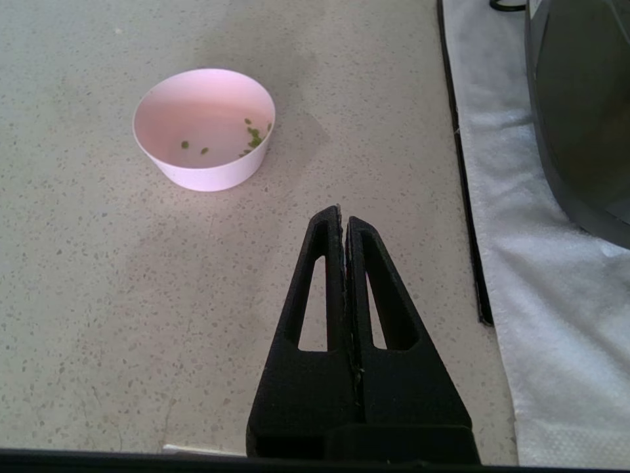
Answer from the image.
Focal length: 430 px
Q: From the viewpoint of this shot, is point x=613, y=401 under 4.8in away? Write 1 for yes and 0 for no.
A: 0
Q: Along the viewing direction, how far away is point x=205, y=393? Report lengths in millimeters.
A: It's roughly 284mm from the lens.
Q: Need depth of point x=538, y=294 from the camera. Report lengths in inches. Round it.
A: The depth is 13in.
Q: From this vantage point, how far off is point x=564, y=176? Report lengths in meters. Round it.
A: About 0.31m.
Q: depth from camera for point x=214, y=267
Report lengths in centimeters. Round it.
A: Point x=214, y=267 sits about 33cm away.
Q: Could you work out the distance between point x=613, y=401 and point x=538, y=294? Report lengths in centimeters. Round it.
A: I'd say 8cm.
